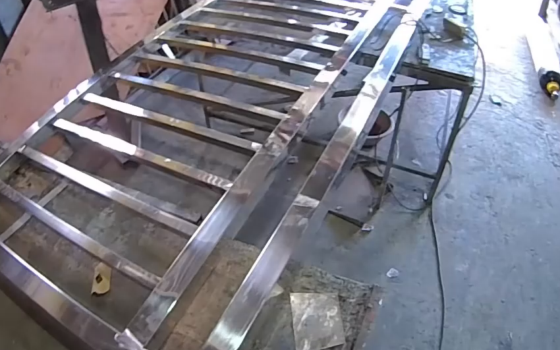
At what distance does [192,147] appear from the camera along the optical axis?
6.583 ft

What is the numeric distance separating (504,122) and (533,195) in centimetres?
57.3

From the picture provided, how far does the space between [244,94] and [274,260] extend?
139.9cm

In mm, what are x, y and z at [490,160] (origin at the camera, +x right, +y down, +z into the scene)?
(1110, -87, 1941)

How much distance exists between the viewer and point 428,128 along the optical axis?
2.08 meters

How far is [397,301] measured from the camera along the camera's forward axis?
4.769ft

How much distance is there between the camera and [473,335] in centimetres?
134.7

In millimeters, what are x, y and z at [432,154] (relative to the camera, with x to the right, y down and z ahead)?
(781, -109, 1977)

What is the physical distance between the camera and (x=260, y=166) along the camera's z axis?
857 mm

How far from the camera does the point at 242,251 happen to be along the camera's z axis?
0.80 m

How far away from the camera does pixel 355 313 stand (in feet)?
2.33

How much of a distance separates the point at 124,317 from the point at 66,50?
1.68 meters

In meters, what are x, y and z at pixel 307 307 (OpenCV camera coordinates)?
(0.050, 0.242, 0.716)

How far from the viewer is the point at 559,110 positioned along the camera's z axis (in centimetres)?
233.5

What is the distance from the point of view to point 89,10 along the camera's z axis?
4.848 ft
